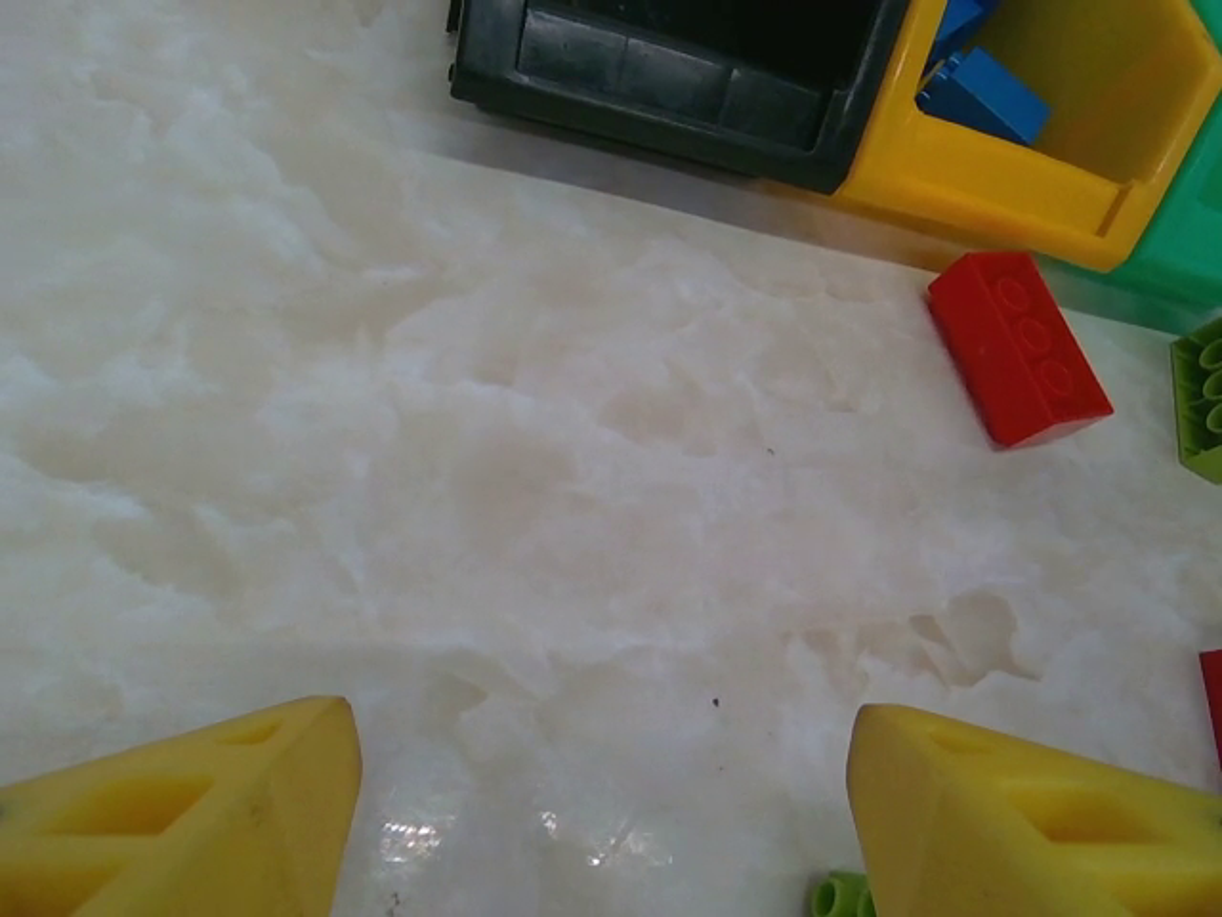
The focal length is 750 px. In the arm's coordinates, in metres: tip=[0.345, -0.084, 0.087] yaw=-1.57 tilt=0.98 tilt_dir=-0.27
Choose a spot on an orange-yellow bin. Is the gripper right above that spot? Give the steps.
Orange-yellow bin: pixel (1127, 71)
Going straight down, the gripper lands at: (471, 780)
Error right in the picture ≈ 0.202 m
Error up in the picture ≈ 0.236 m
Picture right, in the arm's axes = (cos(yaw), sin(yaw)) = (cos(-1.57), sin(-1.57)) = (0.001, -1.000)
Picture up, in the arm's axes = (-sin(yaw), cos(yaw)) = (1.000, 0.001)
Move = error right × picture right + error up × picture up = 0.202 × (0.001, -1.000) + 0.236 × (1.000, 0.001) = (0.236, -0.202) m
New position = tip + move = (0.345, -0.084) + (0.236, -0.202) = (0.581, -0.286) m
Length of the move = √(0.236² + (-0.202)²) = 0.311 m
Lined up (within 0.02 m)? 0.311 ≥ 0.02, so no
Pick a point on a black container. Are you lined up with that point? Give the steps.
Black container: pixel (753, 86)
Going straight down, the gripper lands at: (471, 780)
Error right in the picture ≈ 0.055 m
Error up in the picture ≈ 0.182 m
Picture right, in the arm's axes = (cos(yaw), sin(yaw)) = (cos(-1.57), sin(-1.57)) = (0.001, -1.000)
Picture up, in the arm's axes = (-sin(yaw), cos(yaw)) = (1.000, 0.001)
Move = error right × picture right + error up × picture up = 0.055 × (0.001, -1.000) + 0.182 × (1.000, 0.001) = (0.182, -0.055) m
New position = tip + move = (0.345, -0.084) + (0.182, -0.055) = (0.527, -0.139) m
Length of the move = √(0.182² + (-0.055)²) = 0.190 m
Lined up (within 0.02 m)? 0.190 ≥ 0.02, so no
